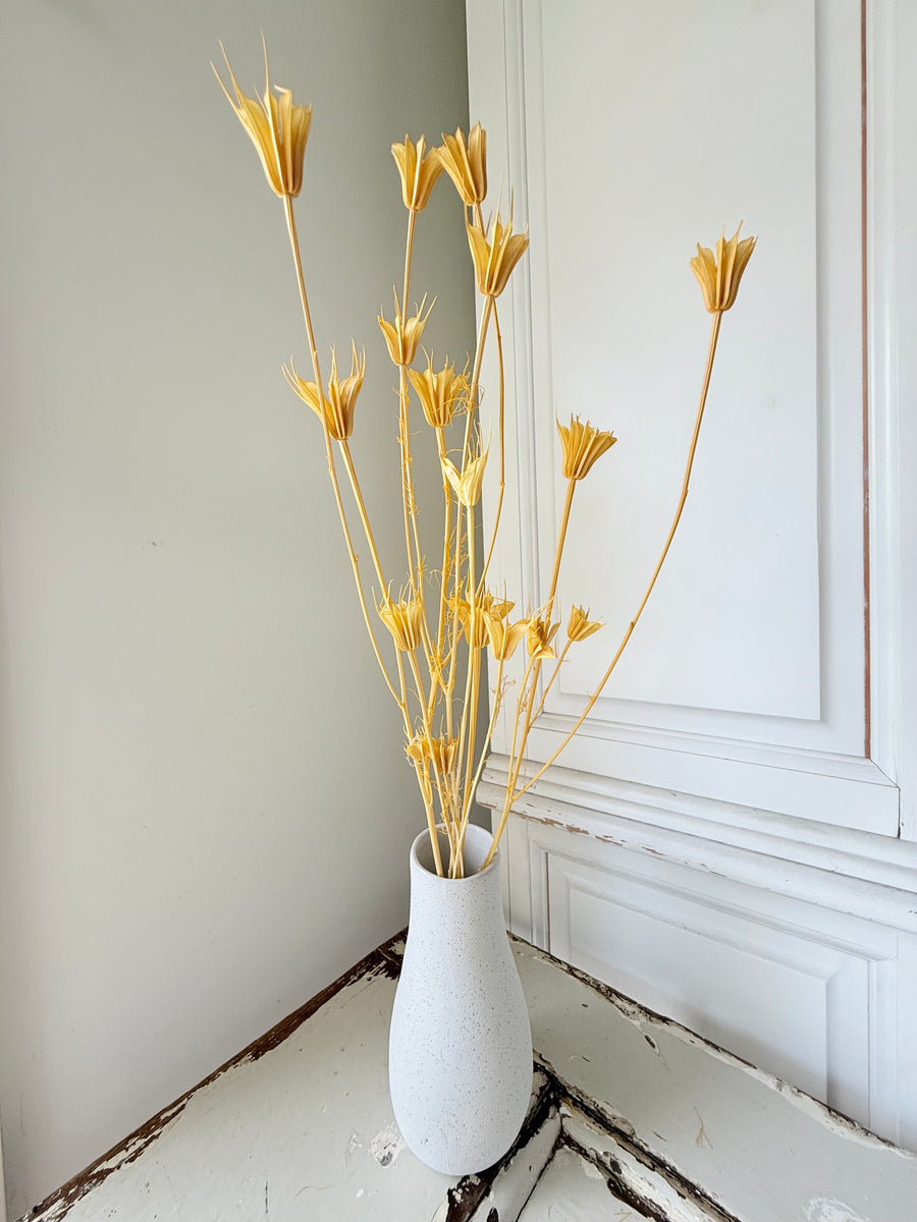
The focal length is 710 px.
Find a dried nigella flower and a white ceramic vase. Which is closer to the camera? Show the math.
Dried nigella flower: at (273, 129), depth ≈ 33.7 cm
White ceramic vase: at (457, 1018), depth ≈ 42.3 cm
Compare the depths: 33.7 < 42.3
Answer: dried nigella flower
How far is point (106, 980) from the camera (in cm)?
51.1
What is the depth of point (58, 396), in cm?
47.9
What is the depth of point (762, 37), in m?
0.487
